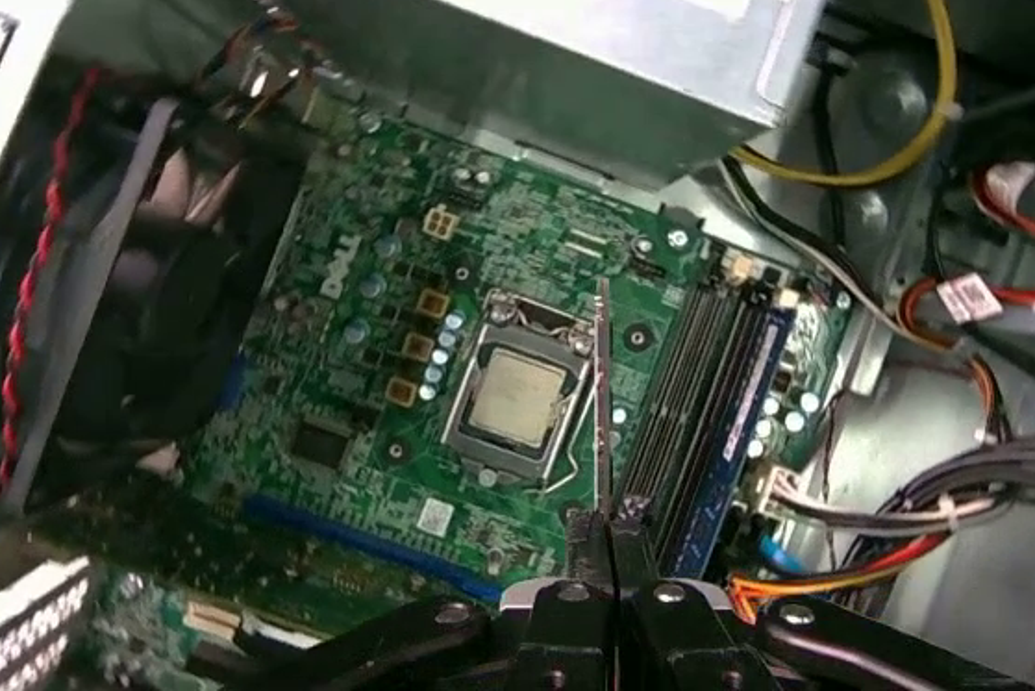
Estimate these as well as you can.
[request] Turn the picture a full 360 degrees. Is the processor socket now to the right or left of the black fan?
[reply] right
[request] Coming at the black fan from the same side as the processor socket: is that the left or right in the camera image?
[reply] right
[request] Moving straight at a fixed speed, which of the black fan or the processor socket would take the camera more seconds to touch?
[reply] the processor socket
[request] Reading the image from its top edge downward, does the processor socket come after the black fan?
[reply] yes
[request] If this photo were turned upside down, which would then appear lower in it: the black fan or the processor socket?
[reply] the black fan
